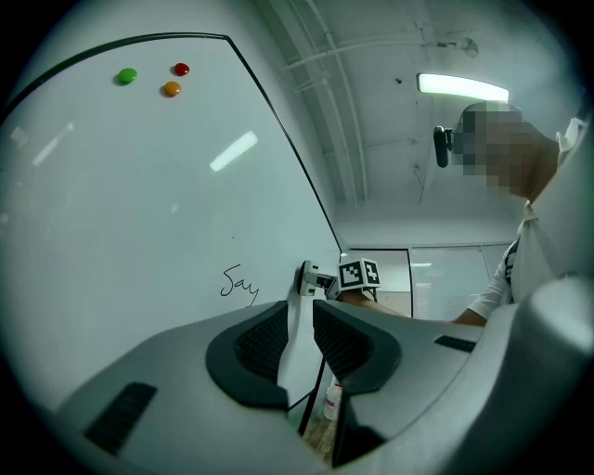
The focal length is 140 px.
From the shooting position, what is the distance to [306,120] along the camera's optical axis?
160.7 cm

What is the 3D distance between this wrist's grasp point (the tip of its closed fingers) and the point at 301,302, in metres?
0.39

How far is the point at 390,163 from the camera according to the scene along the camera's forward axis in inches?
83.22

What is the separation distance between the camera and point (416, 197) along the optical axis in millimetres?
2335

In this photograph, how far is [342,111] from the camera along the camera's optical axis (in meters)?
1.61

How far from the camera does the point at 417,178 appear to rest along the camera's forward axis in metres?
2.15

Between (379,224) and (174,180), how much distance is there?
2792 mm

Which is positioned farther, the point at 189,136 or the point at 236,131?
the point at 236,131

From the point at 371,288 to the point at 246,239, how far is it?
28.5cm

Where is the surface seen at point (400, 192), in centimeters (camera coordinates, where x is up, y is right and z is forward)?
(90.8, 213.5, 252.9)

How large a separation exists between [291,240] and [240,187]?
8.62 inches

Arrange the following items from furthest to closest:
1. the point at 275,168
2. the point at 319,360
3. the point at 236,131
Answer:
the point at 319,360 → the point at 275,168 → the point at 236,131

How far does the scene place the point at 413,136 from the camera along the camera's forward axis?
1.59 m

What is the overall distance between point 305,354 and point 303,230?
50.0 centimetres

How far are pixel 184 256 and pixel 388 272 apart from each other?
2.49 m

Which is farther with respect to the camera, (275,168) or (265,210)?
(275,168)

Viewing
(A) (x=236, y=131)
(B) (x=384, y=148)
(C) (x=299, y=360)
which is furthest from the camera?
(B) (x=384, y=148)

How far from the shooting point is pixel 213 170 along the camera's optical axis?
0.21 meters

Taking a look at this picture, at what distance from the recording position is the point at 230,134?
0.23 metres

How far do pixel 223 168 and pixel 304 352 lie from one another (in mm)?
649

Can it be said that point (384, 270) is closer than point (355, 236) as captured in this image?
Yes

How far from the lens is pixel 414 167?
2005mm

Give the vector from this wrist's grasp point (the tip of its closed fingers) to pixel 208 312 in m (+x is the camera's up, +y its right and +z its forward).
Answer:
(-0.072, -0.156, 0.077)

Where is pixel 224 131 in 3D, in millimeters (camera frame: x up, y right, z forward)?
(207, -150, 220)

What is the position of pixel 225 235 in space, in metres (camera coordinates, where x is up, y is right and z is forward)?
(0.000, -0.131, 0.232)

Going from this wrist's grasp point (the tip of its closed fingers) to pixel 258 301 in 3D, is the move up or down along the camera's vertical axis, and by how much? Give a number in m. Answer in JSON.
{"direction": "down", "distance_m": 0.096}

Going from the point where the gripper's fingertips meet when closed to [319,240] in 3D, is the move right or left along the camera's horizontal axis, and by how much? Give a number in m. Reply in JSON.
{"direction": "right", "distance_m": 0.084}
